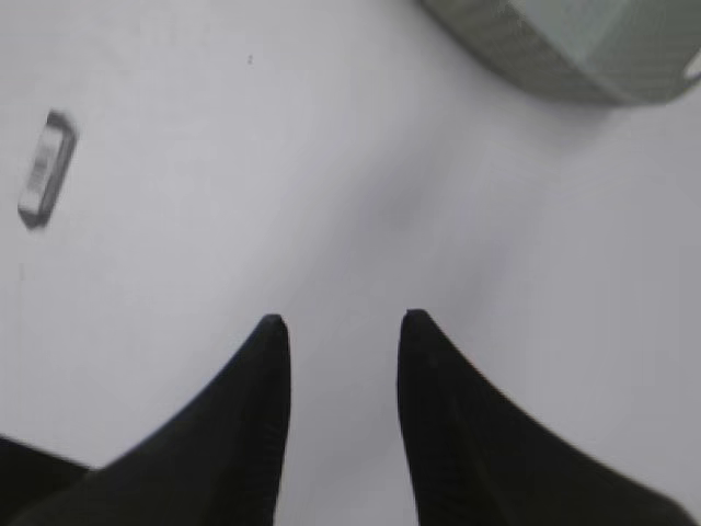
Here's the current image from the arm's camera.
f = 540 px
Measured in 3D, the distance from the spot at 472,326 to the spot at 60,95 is 27 centimetres.
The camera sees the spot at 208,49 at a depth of 28 centimetres.
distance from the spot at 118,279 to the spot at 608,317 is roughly 31 centimetres
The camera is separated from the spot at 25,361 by 29 centimetres.
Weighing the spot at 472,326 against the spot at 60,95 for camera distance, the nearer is the spot at 60,95.
